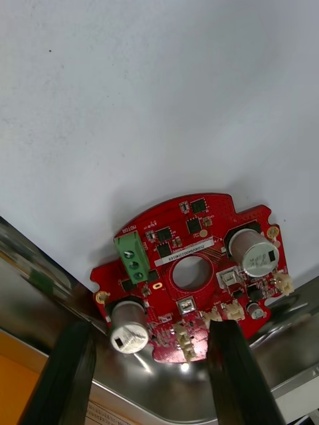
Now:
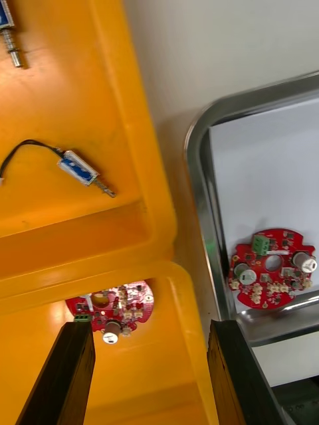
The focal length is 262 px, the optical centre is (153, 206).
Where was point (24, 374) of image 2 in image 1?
out of view
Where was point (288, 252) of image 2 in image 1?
[211, 241]
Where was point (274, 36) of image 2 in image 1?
out of view
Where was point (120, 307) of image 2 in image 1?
out of view
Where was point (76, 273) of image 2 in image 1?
out of view
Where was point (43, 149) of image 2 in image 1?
out of view
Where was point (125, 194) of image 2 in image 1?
out of view
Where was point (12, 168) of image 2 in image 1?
out of view
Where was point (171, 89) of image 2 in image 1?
out of view
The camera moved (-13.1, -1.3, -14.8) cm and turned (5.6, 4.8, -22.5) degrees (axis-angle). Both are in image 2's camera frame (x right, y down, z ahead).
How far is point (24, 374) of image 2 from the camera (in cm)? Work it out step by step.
In image 1: out of view, so can't triangulate
Estimated depth ≈ 30.7 cm
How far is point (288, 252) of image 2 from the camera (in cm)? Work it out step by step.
In image 1: (211, 241)
Lens distortion: small
Corrected for the turn = (211, 241) rotated by (-5.6, -4.8, 22.5) degrees = (167, 282)
Parallax in x = 167 - 288 = -121 px
Pixels from centre = 167 - 153 = 14 px
Depth = (focal length · move right - pixels from centre · move ahead) / parallax = (262 · (-13.1) - 14 · (-14.8)) / (-121) = (-3432.2 - (-207.2)) / (-121) = -3225 / (-121) = 26.7 cm
